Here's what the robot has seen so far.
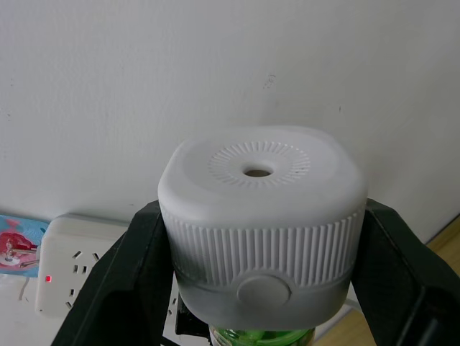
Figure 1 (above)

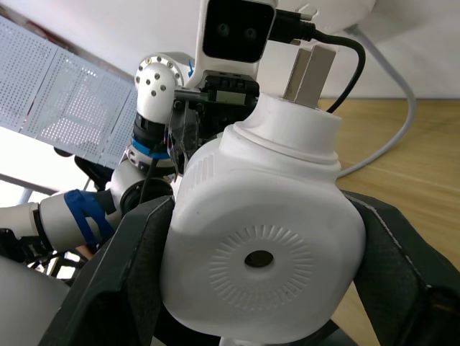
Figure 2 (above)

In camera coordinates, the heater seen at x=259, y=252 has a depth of 0.081 meters.
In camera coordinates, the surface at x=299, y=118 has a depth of 0.074 meters.
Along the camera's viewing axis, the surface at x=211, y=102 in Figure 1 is 0.222 meters out.
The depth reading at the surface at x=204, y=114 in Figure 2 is 0.189 meters.
